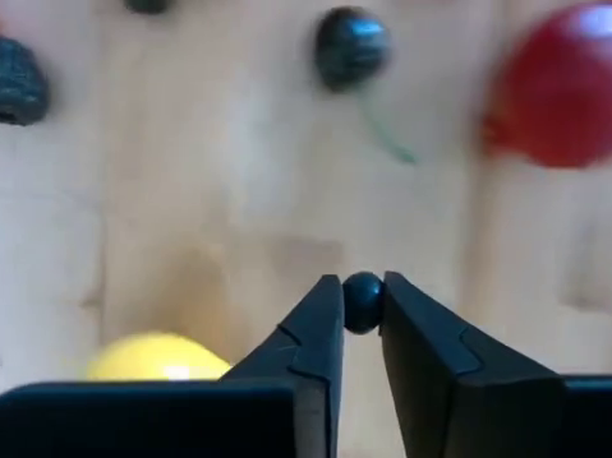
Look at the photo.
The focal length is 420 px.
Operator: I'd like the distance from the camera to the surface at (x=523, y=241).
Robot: 0.151 meters
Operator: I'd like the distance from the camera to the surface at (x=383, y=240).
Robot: 0.153 meters
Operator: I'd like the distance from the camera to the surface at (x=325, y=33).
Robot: 0.127 meters
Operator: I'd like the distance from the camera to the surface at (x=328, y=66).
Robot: 0.129 meters
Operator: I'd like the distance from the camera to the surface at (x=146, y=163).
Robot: 0.151 meters
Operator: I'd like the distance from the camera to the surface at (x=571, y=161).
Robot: 0.116 meters
